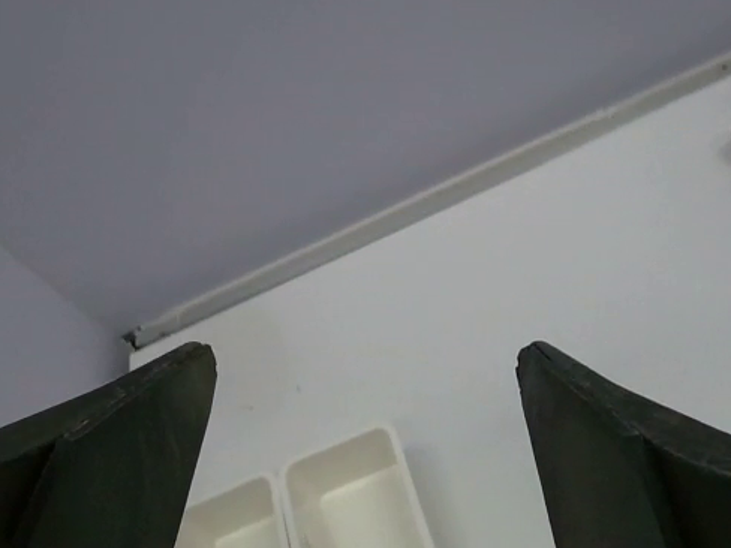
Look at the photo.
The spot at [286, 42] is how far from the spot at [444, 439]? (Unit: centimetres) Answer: 35.9
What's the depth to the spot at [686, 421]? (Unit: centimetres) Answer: 8.8
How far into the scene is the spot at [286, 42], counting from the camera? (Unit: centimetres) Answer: 50.1
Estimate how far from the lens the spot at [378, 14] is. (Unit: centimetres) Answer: 50.6
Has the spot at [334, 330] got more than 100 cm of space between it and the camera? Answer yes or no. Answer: no
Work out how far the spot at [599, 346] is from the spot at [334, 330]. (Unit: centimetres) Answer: 25.0
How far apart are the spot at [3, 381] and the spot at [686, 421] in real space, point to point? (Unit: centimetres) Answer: 55.2
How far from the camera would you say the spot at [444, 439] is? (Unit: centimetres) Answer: 48.1
